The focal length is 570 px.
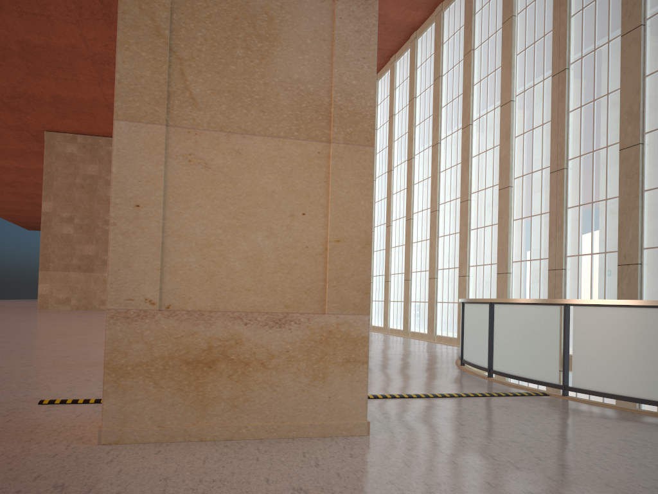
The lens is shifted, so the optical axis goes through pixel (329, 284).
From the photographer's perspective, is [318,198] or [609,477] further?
[318,198]

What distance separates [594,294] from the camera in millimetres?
18301

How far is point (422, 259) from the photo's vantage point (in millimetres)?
31177

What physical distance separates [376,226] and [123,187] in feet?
108

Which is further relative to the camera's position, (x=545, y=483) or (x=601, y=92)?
(x=601, y=92)

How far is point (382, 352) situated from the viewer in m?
18.5

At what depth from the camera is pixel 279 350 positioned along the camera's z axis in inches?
262

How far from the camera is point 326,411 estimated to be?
6.77 m

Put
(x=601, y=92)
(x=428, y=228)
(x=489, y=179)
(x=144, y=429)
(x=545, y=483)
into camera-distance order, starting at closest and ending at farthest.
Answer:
(x=545, y=483) < (x=144, y=429) < (x=601, y=92) < (x=489, y=179) < (x=428, y=228)

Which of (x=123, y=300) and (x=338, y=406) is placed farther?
(x=338, y=406)

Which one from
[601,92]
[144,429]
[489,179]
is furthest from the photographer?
[489,179]

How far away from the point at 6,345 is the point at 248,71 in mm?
14116

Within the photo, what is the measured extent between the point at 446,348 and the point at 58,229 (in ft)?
155

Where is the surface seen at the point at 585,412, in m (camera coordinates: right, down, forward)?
(3.97, 1.98, 8.81)

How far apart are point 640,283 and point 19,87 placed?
149ft

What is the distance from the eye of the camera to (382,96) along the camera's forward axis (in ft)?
126

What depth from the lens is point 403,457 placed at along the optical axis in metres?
5.94

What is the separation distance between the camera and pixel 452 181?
28068 mm

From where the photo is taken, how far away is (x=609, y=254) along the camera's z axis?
17735mm

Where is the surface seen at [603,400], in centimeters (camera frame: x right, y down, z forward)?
(856, 361, 1771)

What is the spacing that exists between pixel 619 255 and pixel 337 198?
13448 millimetres

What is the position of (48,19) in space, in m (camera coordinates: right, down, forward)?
(-16.18, -15.25, 32.80)

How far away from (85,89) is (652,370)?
45265mm
